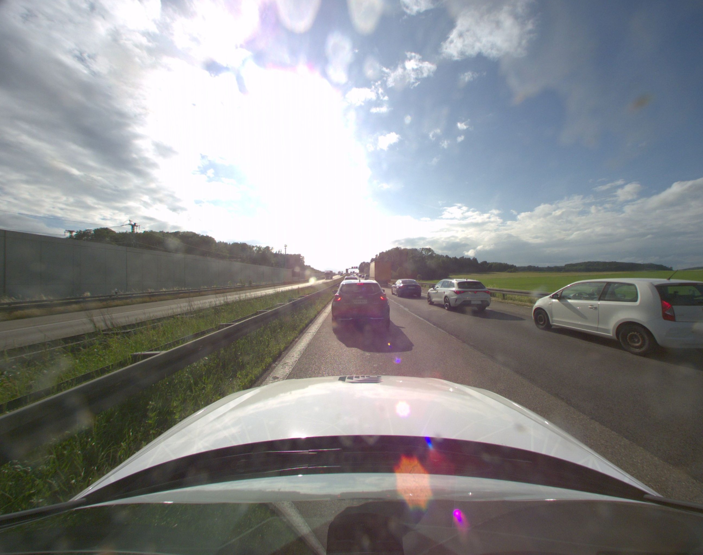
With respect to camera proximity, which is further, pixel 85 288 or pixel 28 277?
pixel 85 288

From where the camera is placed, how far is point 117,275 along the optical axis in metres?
27.9

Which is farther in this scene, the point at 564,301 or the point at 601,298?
the point at 564,301

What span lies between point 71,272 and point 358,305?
29940 millimetres

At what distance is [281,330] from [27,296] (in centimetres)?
2686

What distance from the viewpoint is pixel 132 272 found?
97.9ft

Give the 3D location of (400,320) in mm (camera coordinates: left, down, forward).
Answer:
(-1548, 1542, 9251)

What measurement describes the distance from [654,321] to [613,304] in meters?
0.74

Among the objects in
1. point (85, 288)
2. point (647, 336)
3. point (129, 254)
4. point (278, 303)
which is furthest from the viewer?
point (129, 254)

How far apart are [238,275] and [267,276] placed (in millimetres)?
20021

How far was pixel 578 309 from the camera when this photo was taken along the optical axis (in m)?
6.25

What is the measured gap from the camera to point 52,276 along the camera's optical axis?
71.6 feet

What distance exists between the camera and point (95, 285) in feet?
83.6

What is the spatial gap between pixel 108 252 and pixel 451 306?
3349 cm

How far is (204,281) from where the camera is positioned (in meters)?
44.0

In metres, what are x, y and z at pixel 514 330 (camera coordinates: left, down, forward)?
(-4.34, 1.48, 7.20)

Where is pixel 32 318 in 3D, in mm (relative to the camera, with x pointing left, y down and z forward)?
(18400, 2367, 14956)

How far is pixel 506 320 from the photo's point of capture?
8.82 metres

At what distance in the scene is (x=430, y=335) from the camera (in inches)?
267

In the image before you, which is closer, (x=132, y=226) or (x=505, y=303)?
(x=505, y=303)

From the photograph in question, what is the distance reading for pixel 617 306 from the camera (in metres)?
5.40

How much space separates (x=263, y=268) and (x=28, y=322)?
2420 inches

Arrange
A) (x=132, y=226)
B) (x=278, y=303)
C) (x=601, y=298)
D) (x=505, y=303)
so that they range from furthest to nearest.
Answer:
(x=132, y=226)
(x=505, y=303)
(x=278, y=303)
(x=601, y=298)
